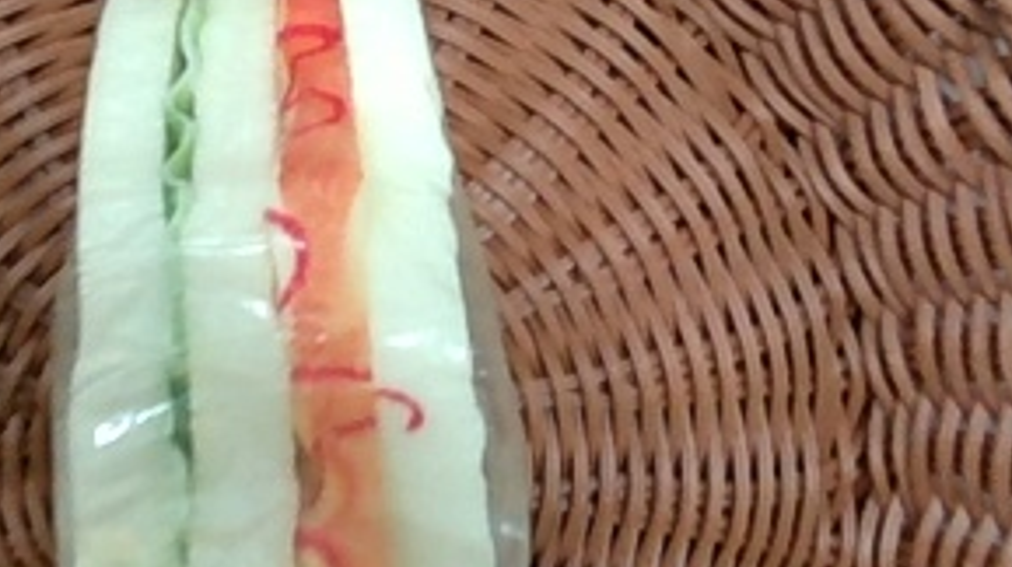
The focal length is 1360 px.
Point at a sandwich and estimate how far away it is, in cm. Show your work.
Pixel: (281, 498)
Opposite edges: (61, 519), (527, 519)
Apparent span = 527 - 61 = 466 px
Actual span ≈ 5.5 cm
Distance from the camera = focal length · actual span / apparent span = 1360 · 5.5 / 466 = 16.1 cm
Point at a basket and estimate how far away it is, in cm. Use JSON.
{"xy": [807, 152], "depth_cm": 23.8}
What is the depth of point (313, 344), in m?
0.161
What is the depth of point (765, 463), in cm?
24.4
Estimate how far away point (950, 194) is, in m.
0.217
